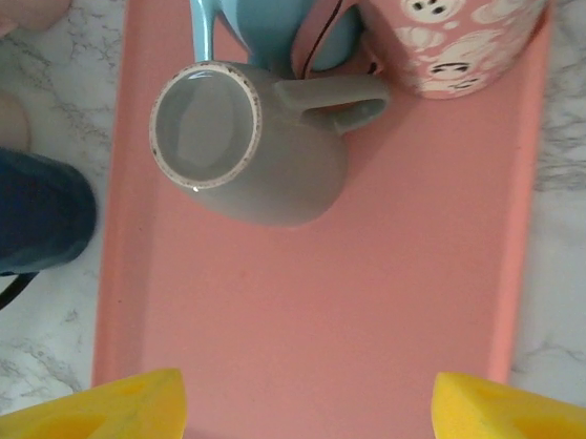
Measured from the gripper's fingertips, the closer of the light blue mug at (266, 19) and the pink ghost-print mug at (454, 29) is the pink ghost-print mug.
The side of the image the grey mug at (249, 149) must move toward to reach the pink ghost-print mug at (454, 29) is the right.
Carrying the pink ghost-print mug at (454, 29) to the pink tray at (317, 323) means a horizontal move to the left in the frame.
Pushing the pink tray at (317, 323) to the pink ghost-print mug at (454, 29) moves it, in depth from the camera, closer
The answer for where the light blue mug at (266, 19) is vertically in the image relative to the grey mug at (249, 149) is up.
